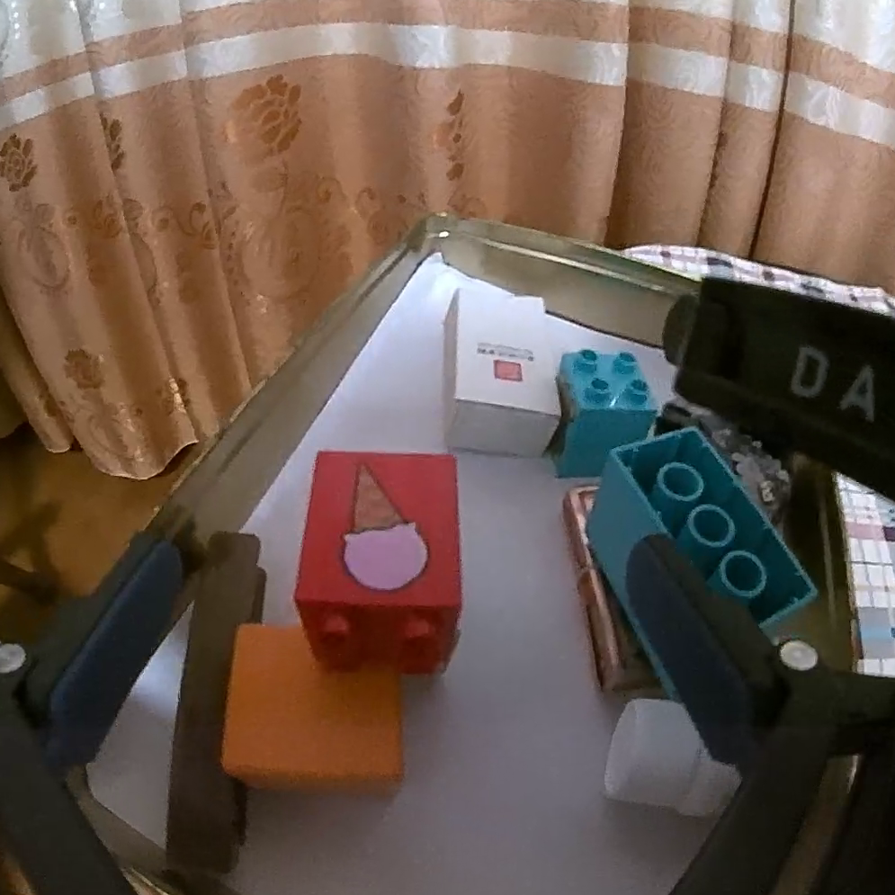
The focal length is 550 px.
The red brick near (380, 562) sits 4.0 in from the camera.
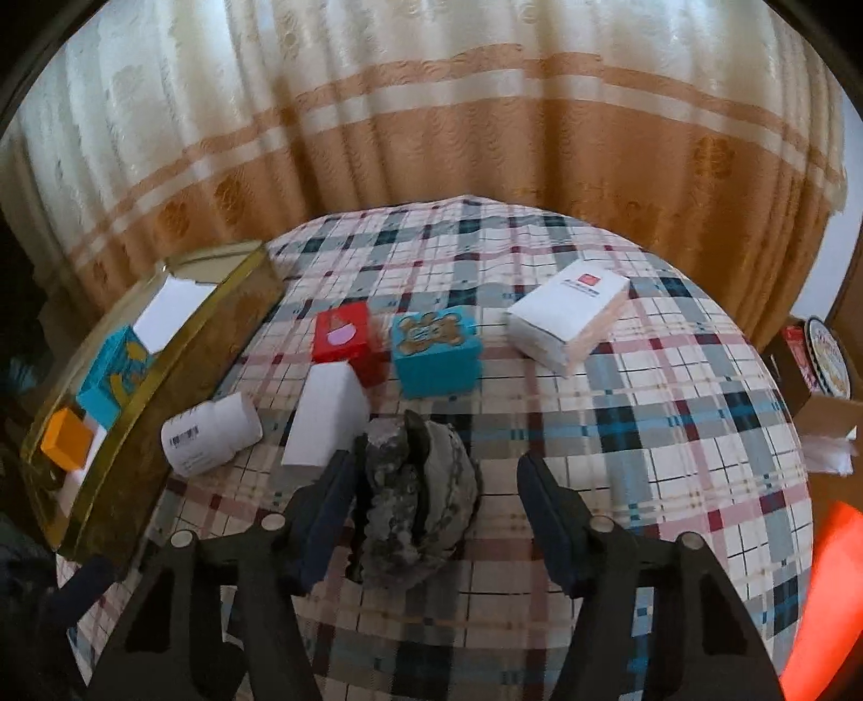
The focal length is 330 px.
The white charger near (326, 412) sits 5.0 in from the camera.
